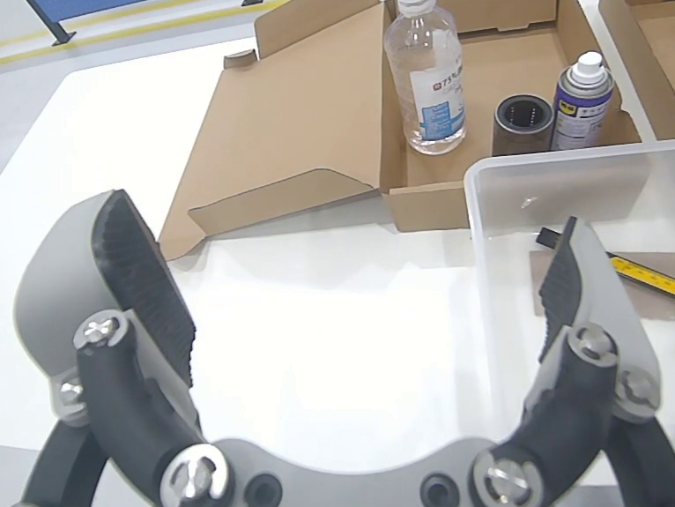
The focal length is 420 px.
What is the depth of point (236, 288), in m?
0.418
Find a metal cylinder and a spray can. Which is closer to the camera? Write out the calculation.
Metal cylinder: at (522, 121), depth ≈ 40.0 cm
Spray can: at (584, 89), depth ≈ 34.2 cm
Compare the depths: 34.2 < 40.0
Closer: spray can
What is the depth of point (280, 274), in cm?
41.7
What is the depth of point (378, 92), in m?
0.440
